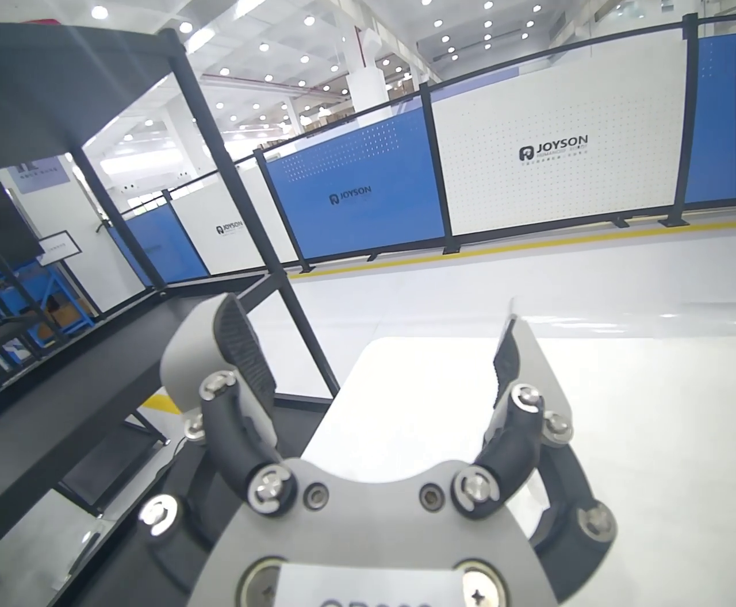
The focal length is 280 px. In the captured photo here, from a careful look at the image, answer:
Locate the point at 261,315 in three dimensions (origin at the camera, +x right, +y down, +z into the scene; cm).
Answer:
(-90.0, 9.8, 218.2)

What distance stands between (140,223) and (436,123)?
3320mm

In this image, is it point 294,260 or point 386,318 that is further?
point 294,260

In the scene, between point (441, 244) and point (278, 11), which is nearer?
point (441, 244)

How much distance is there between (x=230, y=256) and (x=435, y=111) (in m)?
2.529

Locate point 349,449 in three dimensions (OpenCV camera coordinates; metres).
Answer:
(-0.024, 0.145, 0.269)

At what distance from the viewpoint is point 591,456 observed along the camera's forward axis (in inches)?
7.94

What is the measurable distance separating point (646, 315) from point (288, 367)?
1.696 m

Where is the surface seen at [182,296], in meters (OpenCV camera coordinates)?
(-0.409, -0.014, 0.573)

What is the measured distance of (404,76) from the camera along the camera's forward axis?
16.225 ft

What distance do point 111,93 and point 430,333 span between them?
1.325 meters

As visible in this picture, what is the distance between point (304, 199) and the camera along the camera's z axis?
238.1 centimetres

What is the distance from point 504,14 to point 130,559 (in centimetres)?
749.2

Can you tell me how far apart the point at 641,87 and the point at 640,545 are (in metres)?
2.267

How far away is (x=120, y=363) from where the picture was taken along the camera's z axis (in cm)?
35.1

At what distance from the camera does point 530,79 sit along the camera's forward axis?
4.959 ft

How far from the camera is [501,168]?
1823 mm

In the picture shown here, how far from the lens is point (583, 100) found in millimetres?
1486

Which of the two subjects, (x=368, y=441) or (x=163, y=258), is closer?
(x=368, y=441)

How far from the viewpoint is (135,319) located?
1.715ft

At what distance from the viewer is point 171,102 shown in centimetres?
318.6

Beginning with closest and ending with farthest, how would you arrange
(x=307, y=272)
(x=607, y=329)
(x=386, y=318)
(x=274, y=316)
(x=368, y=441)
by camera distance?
(x=368, y=441)
(x=607, y=329)
(x=386, y=318)
(x=274, y=316)
(x=307, y=272)

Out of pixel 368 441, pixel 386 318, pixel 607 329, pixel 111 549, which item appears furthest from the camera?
pixel 386 318
